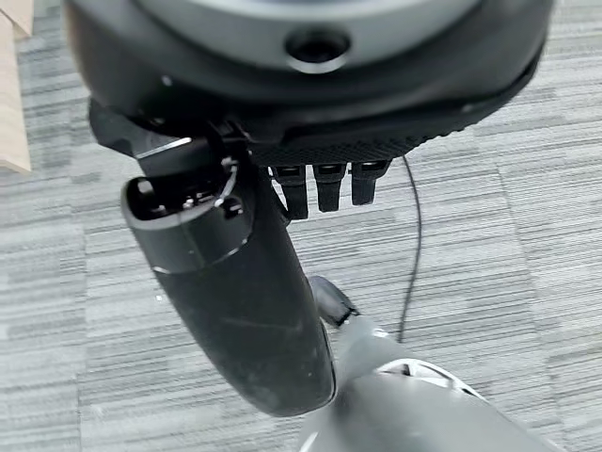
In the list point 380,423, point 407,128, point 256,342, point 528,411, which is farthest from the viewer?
point 528,411

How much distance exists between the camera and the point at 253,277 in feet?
0.26

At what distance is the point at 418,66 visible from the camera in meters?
0.05

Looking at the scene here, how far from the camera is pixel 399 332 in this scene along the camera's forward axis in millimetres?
593

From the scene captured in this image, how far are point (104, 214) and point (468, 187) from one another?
798 millimetres

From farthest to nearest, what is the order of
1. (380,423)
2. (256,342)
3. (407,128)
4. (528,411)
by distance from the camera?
(528,411), (380,423), (256,342), (407,128)

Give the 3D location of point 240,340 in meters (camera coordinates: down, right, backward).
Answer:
(0.032, -0.018, -0.088)

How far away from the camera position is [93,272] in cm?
59.8

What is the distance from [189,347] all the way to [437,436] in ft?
1.76

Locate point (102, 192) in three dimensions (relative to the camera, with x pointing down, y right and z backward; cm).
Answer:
(-9.3, -43.1, -62.3)

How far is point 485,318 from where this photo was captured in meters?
0.59

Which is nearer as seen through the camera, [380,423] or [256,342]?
[256,342]

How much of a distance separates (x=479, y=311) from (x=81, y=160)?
922mm

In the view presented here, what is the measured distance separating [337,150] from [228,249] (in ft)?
0.12

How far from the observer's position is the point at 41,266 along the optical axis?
1.988ft

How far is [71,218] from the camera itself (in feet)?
2.03

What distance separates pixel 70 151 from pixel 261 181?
0.78 m

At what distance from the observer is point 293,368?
0.10 meters

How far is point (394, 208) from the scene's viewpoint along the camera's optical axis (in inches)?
24.89

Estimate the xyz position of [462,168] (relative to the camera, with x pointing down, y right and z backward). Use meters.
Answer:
(-0.151, 0.365, -0.644)

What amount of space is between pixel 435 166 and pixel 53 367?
2.992 feet

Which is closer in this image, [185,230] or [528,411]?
[185,230]
